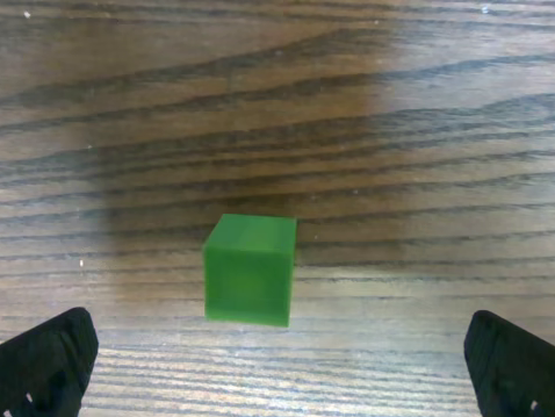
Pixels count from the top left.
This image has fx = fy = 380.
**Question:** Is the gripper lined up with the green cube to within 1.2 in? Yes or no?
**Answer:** yes

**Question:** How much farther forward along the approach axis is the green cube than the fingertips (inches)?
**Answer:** Measured along the approach axis, the fingertips are short of the green cube by 0.6 in.

